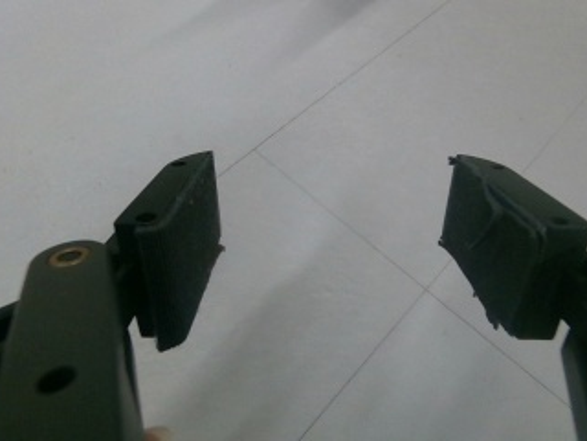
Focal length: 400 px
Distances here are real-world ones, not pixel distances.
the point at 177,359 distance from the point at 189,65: 145mm
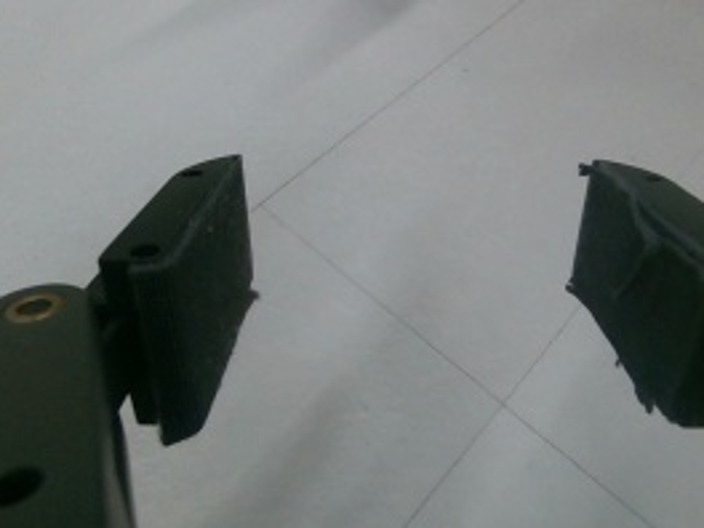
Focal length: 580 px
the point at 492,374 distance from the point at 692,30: 175mm
